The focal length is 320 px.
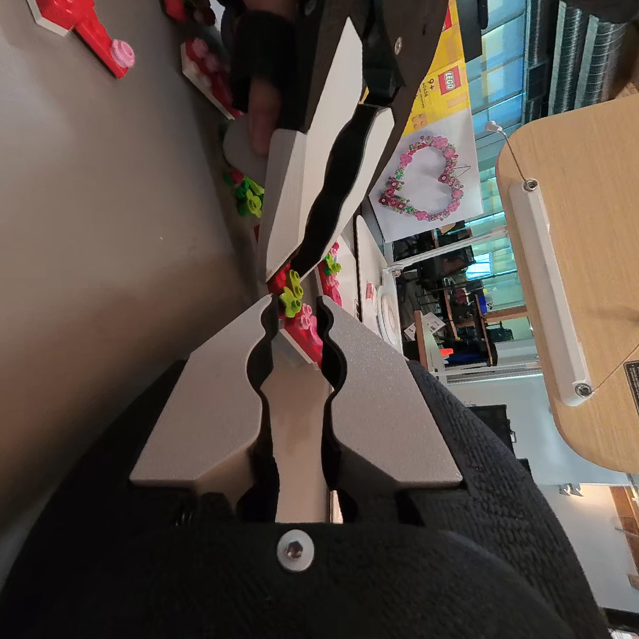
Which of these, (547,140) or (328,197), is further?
(547,140)

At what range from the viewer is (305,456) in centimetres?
18.1

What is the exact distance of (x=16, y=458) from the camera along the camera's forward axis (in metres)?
0.068

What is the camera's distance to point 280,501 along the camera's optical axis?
15.1 centimetres

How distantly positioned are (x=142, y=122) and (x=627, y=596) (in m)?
7.218

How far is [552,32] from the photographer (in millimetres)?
5090

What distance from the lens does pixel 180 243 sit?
127 millimetres

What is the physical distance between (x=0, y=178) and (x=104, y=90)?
55mm

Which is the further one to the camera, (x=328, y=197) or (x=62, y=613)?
(x=328, y=197)

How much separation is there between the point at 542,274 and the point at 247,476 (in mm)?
331

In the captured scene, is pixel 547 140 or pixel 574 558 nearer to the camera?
pixel 574 558

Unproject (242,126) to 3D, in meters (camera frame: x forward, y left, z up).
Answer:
(0.151, 0.037, 0.090)

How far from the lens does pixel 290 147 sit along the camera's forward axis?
0.125m

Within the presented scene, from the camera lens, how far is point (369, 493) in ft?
0.225

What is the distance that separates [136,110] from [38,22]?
32 millimetres

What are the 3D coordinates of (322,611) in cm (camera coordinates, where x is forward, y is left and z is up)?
(4.3, 0.0, -4.0)

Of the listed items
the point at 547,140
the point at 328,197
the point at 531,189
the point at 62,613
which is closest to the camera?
the point at 62,613

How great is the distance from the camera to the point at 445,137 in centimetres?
40.8

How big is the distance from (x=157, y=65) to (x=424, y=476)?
18.1cm

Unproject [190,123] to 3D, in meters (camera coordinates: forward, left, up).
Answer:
(0.148, 0.061, 0.091)

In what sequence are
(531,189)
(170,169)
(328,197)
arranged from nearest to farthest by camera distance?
(170,169), (328,197), (531,189)

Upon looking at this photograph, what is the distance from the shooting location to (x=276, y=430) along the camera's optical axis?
0.524 ft

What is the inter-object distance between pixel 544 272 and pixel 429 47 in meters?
0.225
